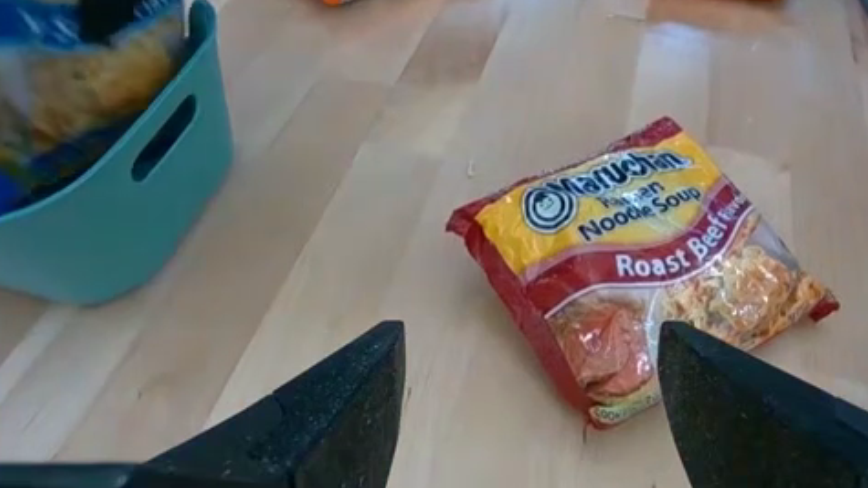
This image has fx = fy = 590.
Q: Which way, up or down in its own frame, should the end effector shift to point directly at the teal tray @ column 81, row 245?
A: Move down.
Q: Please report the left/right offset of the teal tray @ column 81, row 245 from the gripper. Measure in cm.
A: 16.7 cm to the left, approximately.
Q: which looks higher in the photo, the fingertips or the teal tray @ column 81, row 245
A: In the photo, the teal tray @ column 81, row 245 appears higher than the fingertips.
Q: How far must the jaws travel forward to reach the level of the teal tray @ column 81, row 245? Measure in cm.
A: Estimated 12.1 cm.
